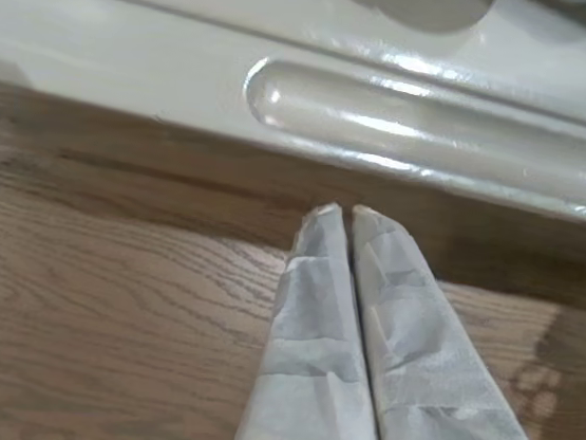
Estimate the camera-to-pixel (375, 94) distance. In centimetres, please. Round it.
14cm.
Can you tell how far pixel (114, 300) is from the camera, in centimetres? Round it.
70cm.
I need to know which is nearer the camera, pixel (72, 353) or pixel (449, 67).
Pixel (449, 67).
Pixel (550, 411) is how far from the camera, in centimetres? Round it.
82cm.
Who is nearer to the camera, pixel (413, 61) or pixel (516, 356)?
Pixel (413, 61).
